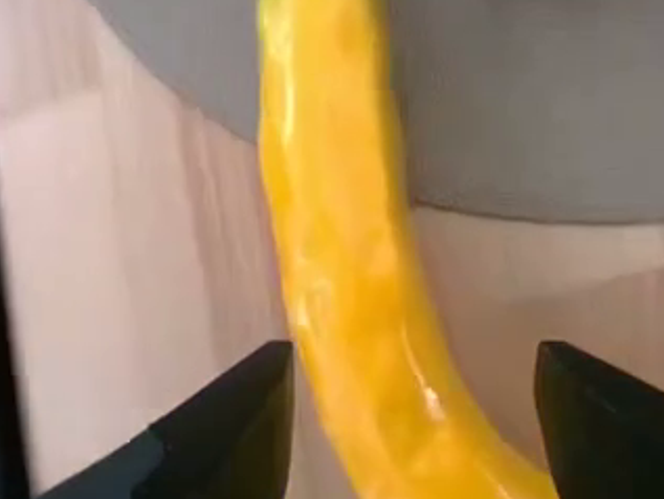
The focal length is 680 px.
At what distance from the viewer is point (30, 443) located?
213 mm

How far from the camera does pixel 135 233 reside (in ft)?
0.675

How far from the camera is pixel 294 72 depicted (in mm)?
147

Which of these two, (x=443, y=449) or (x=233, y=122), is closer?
(x=443, y=449)

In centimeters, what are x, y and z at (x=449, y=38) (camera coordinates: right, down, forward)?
(3.1, -5.5, 17.2)

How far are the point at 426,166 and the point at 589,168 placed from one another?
40 mm

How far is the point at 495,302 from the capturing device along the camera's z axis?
164 millimetres

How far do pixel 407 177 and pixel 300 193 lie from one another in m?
0.039

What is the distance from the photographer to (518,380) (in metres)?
0.160

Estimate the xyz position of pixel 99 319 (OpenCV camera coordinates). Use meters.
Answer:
(-0.070, 0.021, 0.207)

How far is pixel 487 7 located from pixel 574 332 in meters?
0.084

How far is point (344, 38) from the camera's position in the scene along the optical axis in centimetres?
14.5

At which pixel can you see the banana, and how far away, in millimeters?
(365, 355), 140 millimeters

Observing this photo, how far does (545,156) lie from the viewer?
16.1 cm

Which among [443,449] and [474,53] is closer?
[443,449]

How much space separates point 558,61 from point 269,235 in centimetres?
8.8

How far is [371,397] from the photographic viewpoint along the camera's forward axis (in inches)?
5.48

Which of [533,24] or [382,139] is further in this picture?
[533,24]
